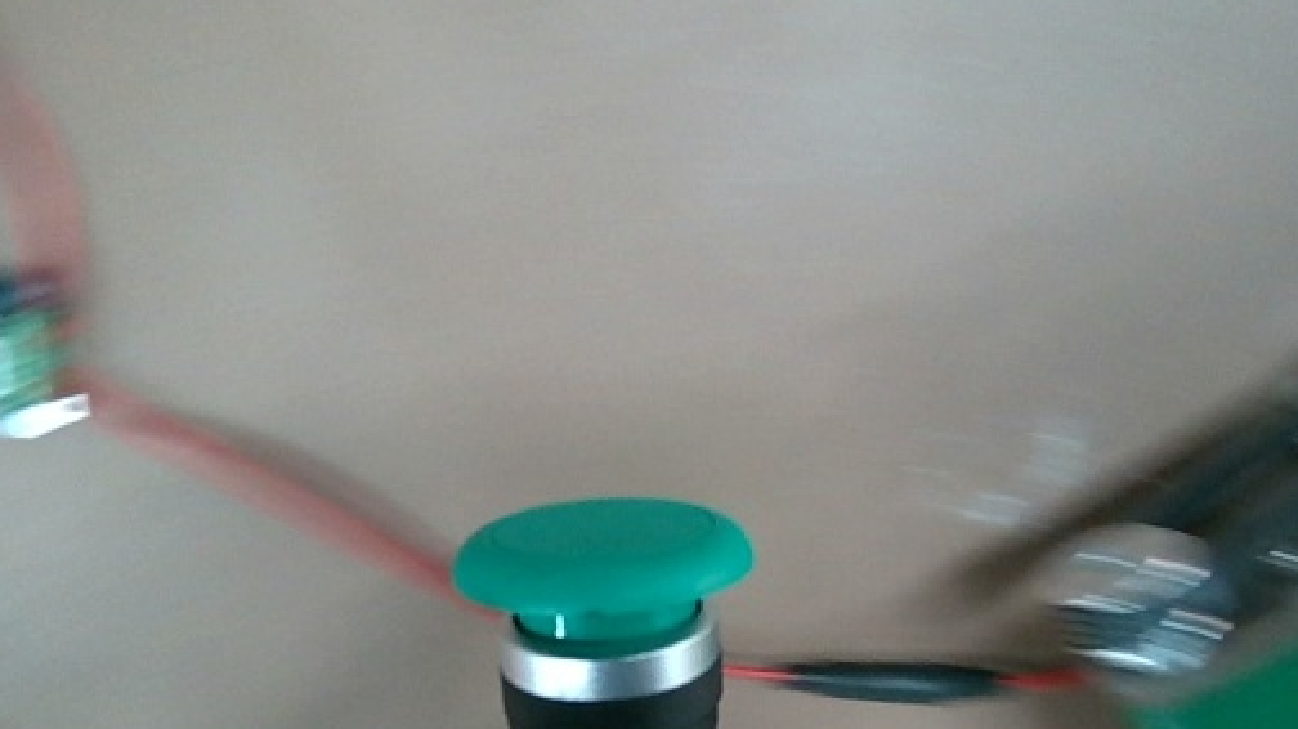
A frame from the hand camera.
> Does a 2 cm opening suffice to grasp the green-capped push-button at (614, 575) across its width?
no
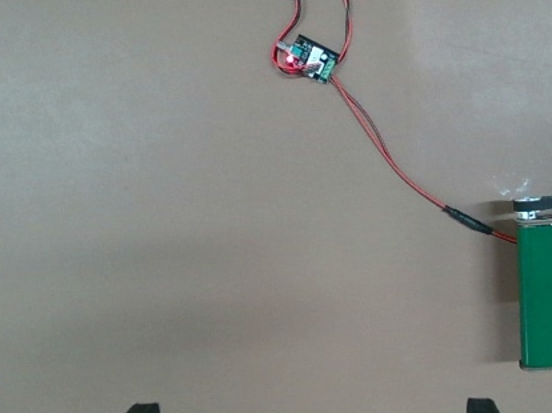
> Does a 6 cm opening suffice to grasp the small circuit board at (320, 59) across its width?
yes
